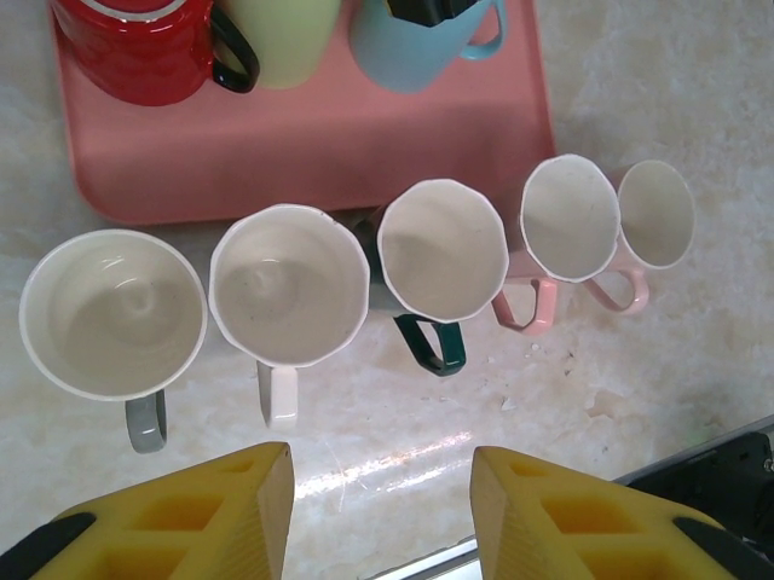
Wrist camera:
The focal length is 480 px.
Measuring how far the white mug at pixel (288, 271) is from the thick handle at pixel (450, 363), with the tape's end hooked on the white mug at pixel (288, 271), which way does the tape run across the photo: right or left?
right

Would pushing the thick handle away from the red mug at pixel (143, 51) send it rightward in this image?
yes

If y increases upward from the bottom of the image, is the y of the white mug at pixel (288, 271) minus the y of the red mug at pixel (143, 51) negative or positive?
negative

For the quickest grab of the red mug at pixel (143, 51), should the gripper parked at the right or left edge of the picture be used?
left

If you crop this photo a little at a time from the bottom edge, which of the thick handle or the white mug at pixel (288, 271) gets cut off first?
the thick handle

